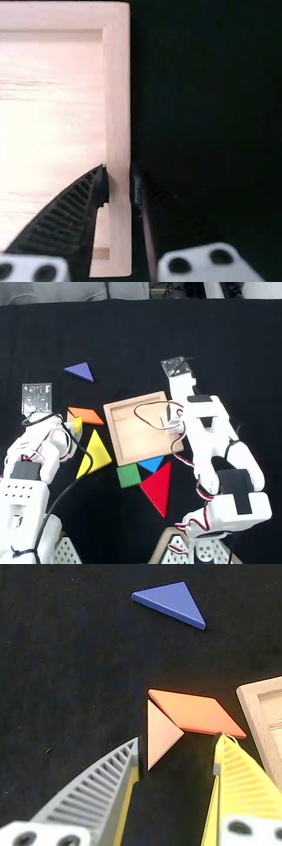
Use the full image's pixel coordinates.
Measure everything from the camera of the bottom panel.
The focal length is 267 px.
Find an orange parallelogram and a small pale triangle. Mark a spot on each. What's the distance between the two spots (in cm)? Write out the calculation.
Orange parallelogram: pixel (197, 712), depth: about 18.9 cm
Small pale triangle: pixel (160, 733), depth: about 17.8 cm
Gap in the image plane: about 2.9 cm
Depth gap = 18.9 - 17.8 = 1.1 cm
Straight-line distance = sqrt(gap in the image plane^2 + depth gap^2) = sqrt(2.9^2 + 1.1^2) = 3.1 cm
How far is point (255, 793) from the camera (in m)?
0.091
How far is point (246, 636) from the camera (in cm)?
22.3
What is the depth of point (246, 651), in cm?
21.7
